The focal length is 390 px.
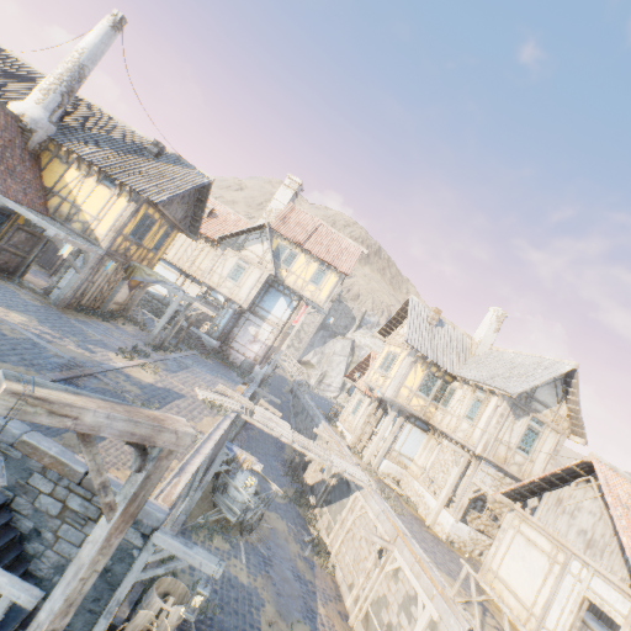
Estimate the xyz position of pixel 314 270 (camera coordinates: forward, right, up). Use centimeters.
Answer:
(2915, 7, 341)

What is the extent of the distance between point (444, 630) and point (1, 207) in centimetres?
2066

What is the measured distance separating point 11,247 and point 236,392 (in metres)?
11.3

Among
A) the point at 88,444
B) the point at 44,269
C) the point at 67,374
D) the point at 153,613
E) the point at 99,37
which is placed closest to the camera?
the point at 88,444

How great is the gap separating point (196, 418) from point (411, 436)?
43.7ft

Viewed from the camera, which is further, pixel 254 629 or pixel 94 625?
pixel 254 629

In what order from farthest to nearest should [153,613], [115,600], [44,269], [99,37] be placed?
[44,269]
[99,37]
[153,613]
[115,600]

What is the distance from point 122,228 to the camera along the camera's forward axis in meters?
18.0

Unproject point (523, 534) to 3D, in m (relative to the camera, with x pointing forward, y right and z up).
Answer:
(14.38, 7.64, -7.96)

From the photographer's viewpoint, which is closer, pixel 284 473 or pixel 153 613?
pixel 153 613

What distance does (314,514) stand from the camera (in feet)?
69.4

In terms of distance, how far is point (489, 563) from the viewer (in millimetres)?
14989

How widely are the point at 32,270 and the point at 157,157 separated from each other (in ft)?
28.4

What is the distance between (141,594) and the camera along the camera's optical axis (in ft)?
35.1

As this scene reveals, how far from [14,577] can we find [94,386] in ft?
29.7

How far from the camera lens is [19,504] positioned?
798 cm

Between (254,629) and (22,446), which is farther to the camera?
(254,629)

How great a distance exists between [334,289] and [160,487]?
854 inches

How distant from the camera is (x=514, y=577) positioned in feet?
45.6

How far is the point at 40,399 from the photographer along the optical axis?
2.79m

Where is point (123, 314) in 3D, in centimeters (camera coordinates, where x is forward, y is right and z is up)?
(2292, -1056, 12)

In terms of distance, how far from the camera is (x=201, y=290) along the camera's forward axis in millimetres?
28637

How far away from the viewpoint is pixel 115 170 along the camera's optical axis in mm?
17674
